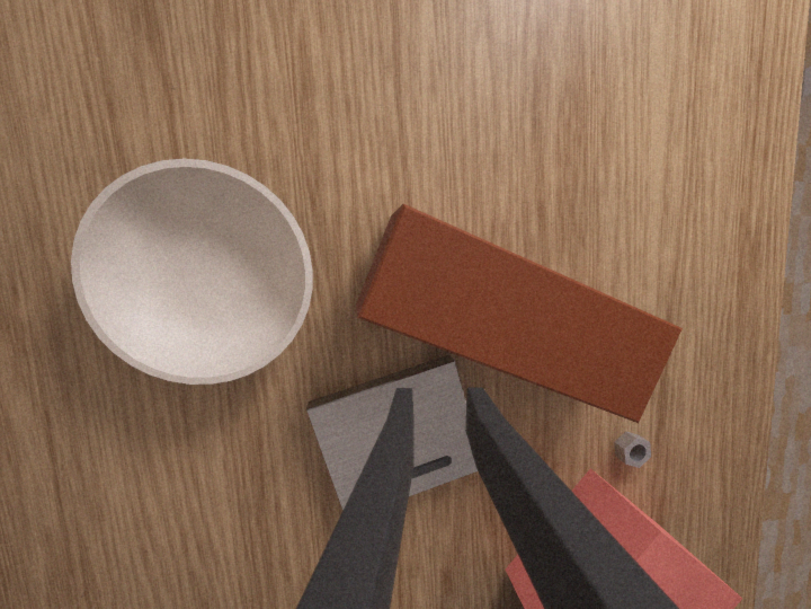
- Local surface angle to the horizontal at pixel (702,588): 0 degrees
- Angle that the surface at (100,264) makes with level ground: 58 degrees
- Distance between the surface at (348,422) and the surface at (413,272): 8cm
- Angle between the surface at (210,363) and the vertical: 33 degrees
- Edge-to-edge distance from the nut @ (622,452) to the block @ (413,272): 4cm
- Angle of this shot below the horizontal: 79 degrees
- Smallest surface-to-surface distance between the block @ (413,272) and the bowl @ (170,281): 2cm
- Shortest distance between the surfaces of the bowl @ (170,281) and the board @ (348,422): 3cm
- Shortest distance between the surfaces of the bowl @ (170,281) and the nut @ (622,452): 19cm
